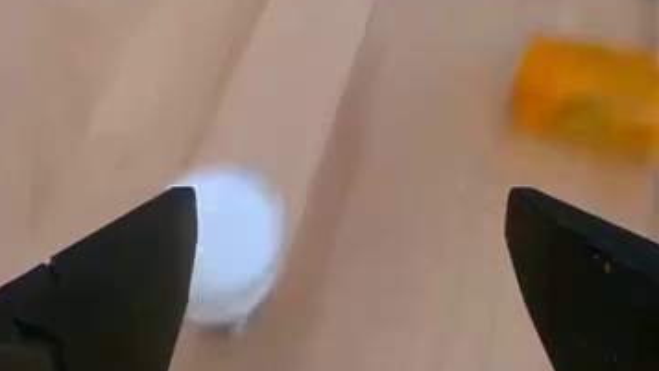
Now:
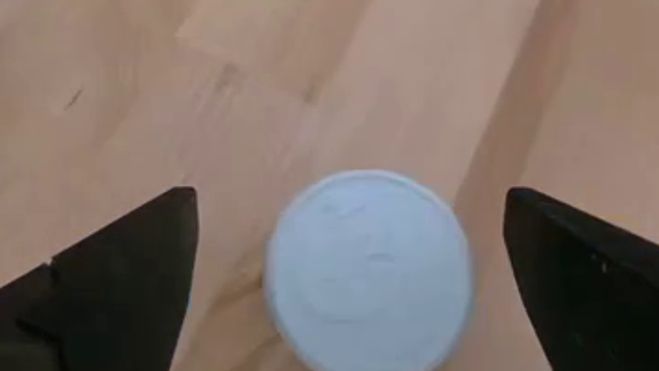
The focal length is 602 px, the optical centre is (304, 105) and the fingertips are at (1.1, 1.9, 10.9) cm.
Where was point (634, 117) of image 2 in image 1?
[426, 140]
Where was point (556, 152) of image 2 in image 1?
[374, 170]
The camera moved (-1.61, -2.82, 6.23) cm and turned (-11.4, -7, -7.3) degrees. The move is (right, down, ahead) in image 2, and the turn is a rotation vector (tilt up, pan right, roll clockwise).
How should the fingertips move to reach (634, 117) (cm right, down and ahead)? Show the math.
Same point in image 1: (426, 140)
Lens distortion: small
With the camera's turn undone = (426, 140) rotated by (11.4, 7, 7.3) degrees = (508, 40)
Shift in x = 508 - 634 = -126 px
Pixels from centre = 508 - 304 = 204 px
Depth = (focal length * move right - pixels from centre * move ahead) / shift = (602 * (-1.61) - 204 * 6.23) / (-126) = (-969.22 - 1270.92) / (-126) = -2240.14 / (-126) = 17.8 cm
Right of the camera = (x - centre x) * depth / focal length = (634 - 304) * 17.8 / 602 = 9.8 cm
Down from the camera = (y - centre y) * depth / focal length = (117 - 105) * 17.8 / 602 = 0.4 cm
Offset = (right, down, depth) - fingertips = (9.8, 0.4, 17.8) - (1.1, 1.9, 10.9) = (8.7, -1.5, 6.9) cm
Between the fingers? no
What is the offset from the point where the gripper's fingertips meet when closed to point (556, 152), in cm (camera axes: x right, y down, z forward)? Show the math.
Same point in image 1: (374, 170)
Lens distortion: small
With the camera's turn undone = (374, 170) rotated by (11.4, 7, 7.3) degrees = (448, 63)
Shift in x = 448 - 556 = -108 px
Pixels from centre = 448 - 304 = 144 px
Depth = (focal length * move right - pixels from centre * move ahead) / shift = (602 * (-1.61) - 144 * 6.23) / (-108) = (-969.22 - 897.12) / (-108) = -1866.34 / (-108) = 17.3 cm
Right of the camera = (x - centre x) * depth / focal length = (556 - 304) * 17.3 / 602 = 7.2 cm
Down from the camera = (y - centre y) * depth / focal length = (152 - 105) * 17.3 / 602 = 1.4 cm
Offset = (right, down, depth) - fingertips = (7.2, 1.4, 17.3) - (1.1, 1.9, 10.9) = (6.1, -0.5, 6.4) cm
Between the fingers? no
